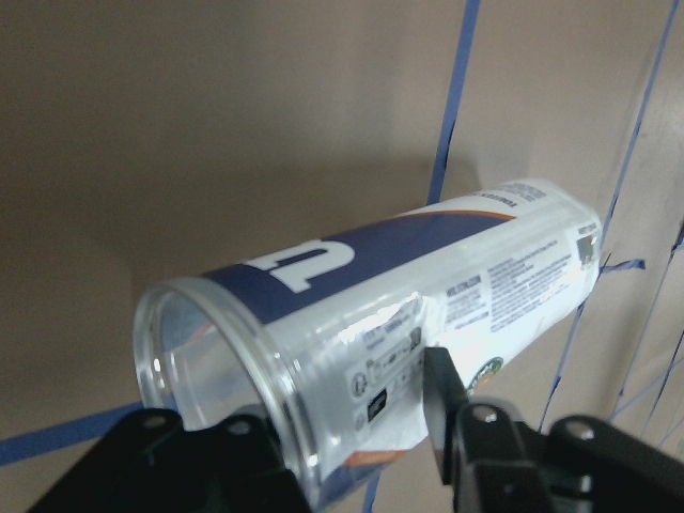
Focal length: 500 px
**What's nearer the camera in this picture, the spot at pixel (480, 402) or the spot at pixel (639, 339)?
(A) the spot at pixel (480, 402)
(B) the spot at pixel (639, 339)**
(A) the spot at pixel (480, 402)

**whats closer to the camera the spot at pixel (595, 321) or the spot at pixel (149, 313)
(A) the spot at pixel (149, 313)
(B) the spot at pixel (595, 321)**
(A) the spot at pixel (149, 313)

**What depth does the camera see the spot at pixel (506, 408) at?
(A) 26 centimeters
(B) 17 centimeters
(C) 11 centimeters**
(C) 11 centimeters

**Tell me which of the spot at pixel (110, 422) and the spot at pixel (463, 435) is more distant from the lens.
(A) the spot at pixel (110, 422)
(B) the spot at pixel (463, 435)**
(A) the spot at pixel (110, 422)

